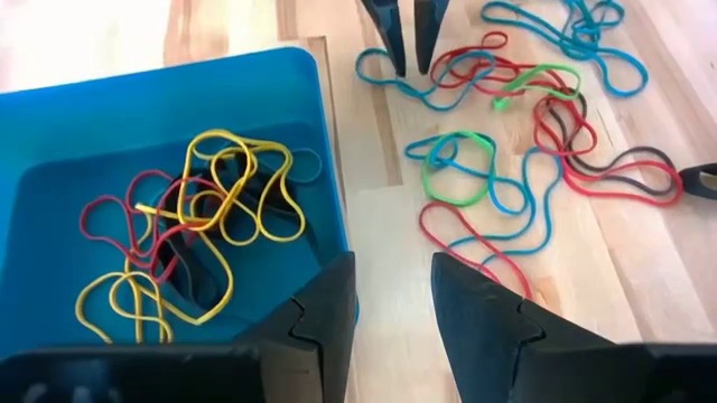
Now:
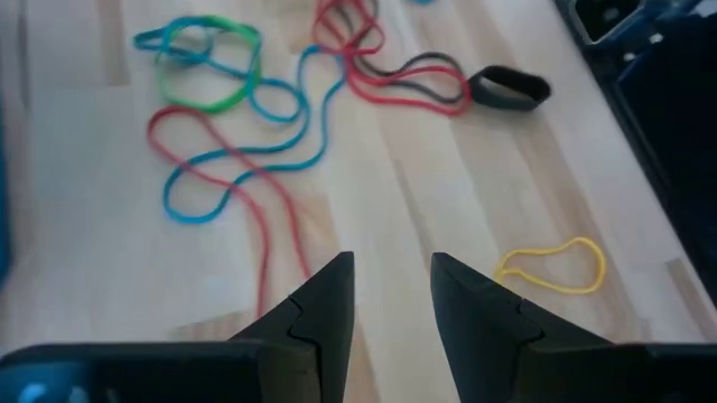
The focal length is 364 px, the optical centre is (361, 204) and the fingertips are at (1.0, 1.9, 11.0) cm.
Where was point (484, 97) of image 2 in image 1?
[701, 191]
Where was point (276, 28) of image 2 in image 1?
[503, 134]
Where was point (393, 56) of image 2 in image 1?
[604, 152]
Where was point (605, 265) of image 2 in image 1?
out of view
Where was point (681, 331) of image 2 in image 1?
out of view
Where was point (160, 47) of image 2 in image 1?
[426, 158]
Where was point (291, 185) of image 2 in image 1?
[526, 267]
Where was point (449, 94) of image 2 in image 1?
[660, 187]
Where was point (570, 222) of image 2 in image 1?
out of view
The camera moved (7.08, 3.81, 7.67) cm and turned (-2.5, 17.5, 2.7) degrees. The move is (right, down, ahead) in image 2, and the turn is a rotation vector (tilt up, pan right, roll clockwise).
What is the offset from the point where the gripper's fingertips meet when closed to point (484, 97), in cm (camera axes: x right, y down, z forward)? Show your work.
Same point in image 1: (701, 191)
Lens distortion: small
Without the rotation = (701, 191) rotated by (2.5, -17.5, -2.7) degrees = (535, 168)
Disparity in y = 168 - 97 = 71 px
Pixels from centre = 168 - 204 = -36 px
Depth = (focal length · move down - pixels from centre · move ahead) / disparity = (364 · 3.81 - (-36) · 7.67) / 71 = (1386.84 - (-276.12)) / 71 = 1662.96 / 71 = 23.4 cm
Right of the camera = (x - centre x) · depth / focal length = (484 - 361) · 23.4 / 364 = 7.9 cm
Down from the camera = (y - centre y) · depth / focal length = (97 - 204) · 23.4 / 364 = -6.9 cm
Offset = (right, down, depth) - fingertips = (7.9, -6.9, 23.4) - (1.0, 1.9, 11.0) = (6.9, -8.8, 12.4) cm
Would closing now pinch that exact spot? no
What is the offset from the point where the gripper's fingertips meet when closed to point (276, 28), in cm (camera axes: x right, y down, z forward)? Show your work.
Same point in image 1: (503, 134)
Lens distortion: small
Without the rotation = (503, 134) rotated by (2.5, -17.5, -2.7) degrees = (382, 119)
Disparity in x = 382 - 276 = 106 px
Pixels from centre = 382 - 361 = 21 px
Depth = (focal length · move right - pixels from centre · move ahead) / disparity = (364 · 7.08 - 21 · 7.67) / 106 = (2577.12 - 161.07) / 106 = 2416.05 / 106 = 22.8 cm
Right of the camera ≈ -5.4 cm
Down from the camera ≈ -11.2 cm
Offset = (right, down, depth) - fingertips = (-5.4, -11.2, 22.8) - (1.0, 1.9, 11.0) = (-6.4, -13.1, 11.8) cm
Would closing now pinch that exact spot? no
